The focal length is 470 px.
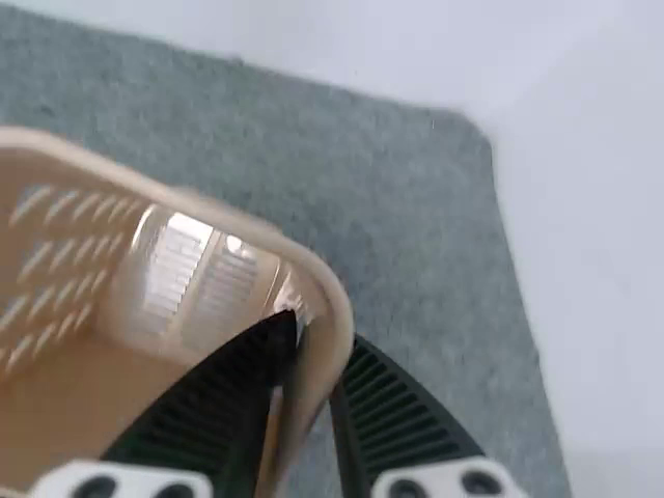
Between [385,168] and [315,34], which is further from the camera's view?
[385,168]

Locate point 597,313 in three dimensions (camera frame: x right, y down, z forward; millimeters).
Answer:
(251, 63, 464)

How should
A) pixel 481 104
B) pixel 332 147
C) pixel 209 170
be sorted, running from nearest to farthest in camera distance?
pixel 209 170, pixel 332 147, pixel 481 104

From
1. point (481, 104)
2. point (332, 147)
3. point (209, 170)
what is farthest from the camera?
point (481, 104)

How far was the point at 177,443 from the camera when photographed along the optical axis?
84 millimetres

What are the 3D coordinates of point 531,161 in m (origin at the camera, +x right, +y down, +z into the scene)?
(0.220, -0.103, 0.546)

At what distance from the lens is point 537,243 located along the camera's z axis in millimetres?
533

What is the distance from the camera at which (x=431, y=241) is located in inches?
20.59

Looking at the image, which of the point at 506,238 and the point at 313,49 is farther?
the point at 506,238

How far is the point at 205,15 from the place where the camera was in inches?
17.58

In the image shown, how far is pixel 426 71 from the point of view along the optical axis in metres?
0.529

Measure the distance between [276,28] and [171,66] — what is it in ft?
0.360

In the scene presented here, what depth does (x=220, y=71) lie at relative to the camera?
487 mm

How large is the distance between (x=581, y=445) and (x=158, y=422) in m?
0.500

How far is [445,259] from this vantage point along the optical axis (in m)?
0.521

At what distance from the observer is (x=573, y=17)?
0.468 metres

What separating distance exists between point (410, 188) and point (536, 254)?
0.531 feet

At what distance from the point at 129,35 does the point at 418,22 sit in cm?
28.2

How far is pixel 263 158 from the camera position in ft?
1.541

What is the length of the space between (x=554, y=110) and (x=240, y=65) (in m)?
0.348

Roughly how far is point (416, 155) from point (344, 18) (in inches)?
7.31

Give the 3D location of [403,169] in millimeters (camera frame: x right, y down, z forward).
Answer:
(72, -95, 554)
